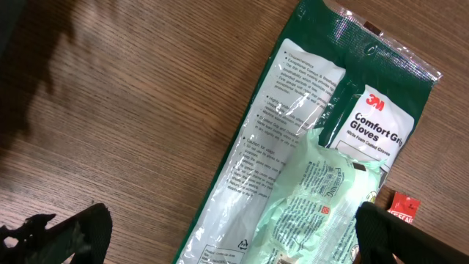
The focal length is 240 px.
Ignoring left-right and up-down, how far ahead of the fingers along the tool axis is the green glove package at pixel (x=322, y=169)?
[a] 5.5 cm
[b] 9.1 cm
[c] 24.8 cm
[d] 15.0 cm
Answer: a
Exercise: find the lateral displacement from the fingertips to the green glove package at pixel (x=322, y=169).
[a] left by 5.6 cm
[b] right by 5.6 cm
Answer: b
